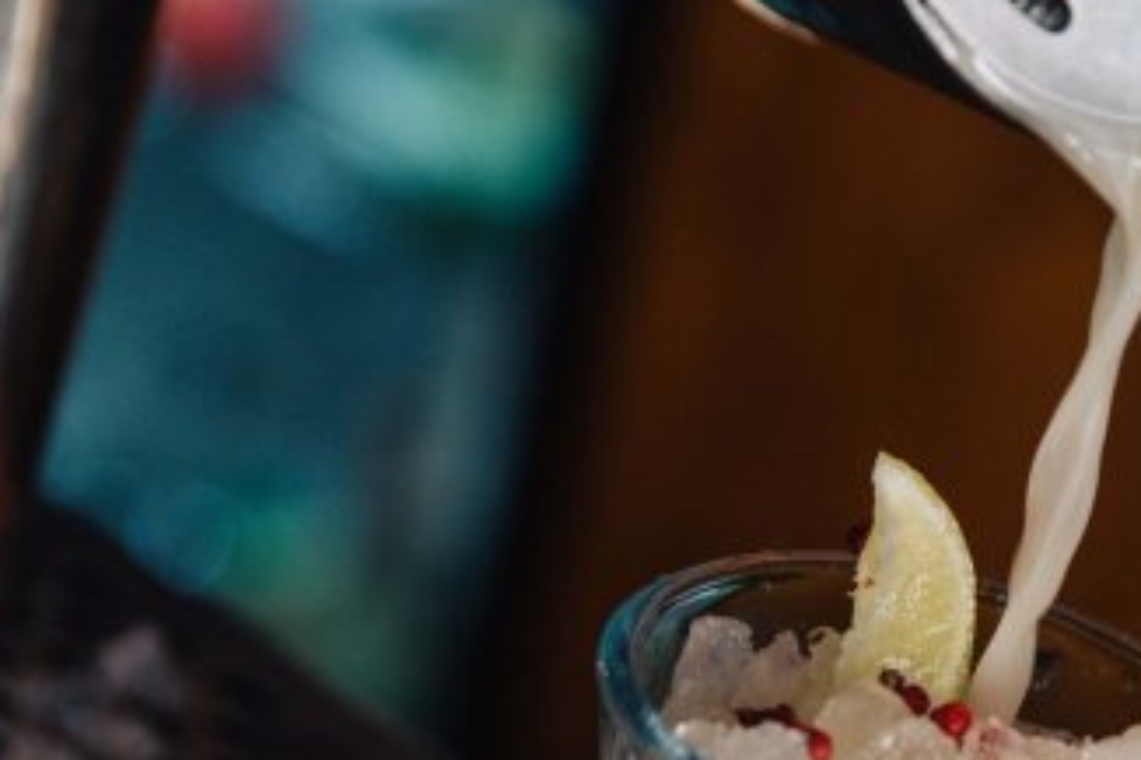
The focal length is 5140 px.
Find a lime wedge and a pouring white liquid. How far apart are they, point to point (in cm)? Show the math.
Lime wedge: pixel (911, 590), depth ≈ 68.5 cm
Pouring white liquid: pixel (1090, 397), depth ≈ 69.3 cm
Difference across the image ≈ 3.5 cm
Depth difference = 69.3 − 68.5 = 0.8 cm
Straight-line distance = √(difference across the image² + depth difference²) = √(3.5² + 0.8²) = 3.6 cm
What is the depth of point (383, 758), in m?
0.865
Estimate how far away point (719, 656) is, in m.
0.685
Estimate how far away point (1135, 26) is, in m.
0.683
